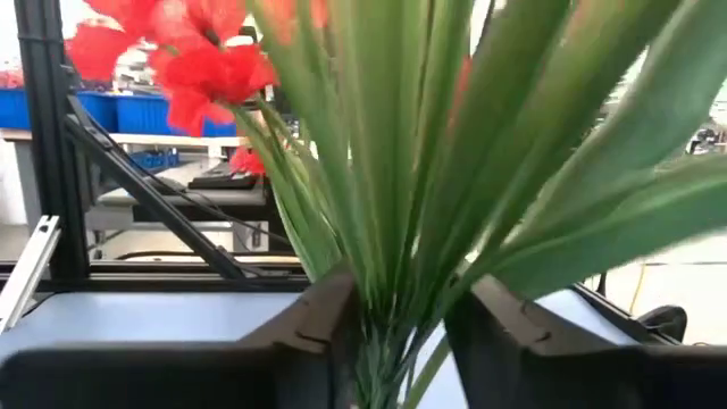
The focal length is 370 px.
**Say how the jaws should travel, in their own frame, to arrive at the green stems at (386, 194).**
0.6 cm left, 3.0 cm up and 2.0 cm back from the fingertips.

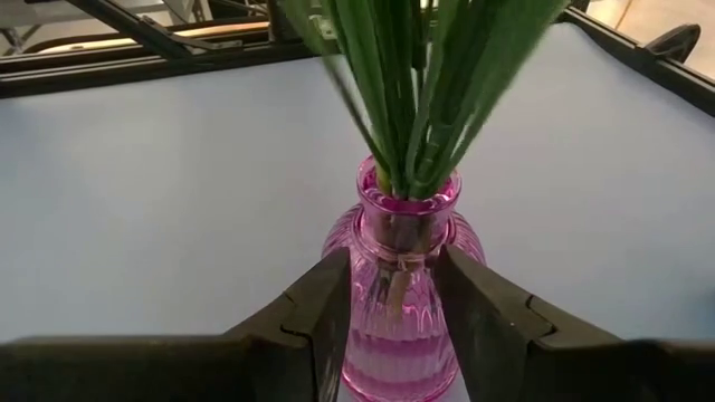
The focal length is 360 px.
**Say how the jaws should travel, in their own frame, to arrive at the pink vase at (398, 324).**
0.2 cm right, 2.7 cm down and 0.5 cm forward from the fingertips.

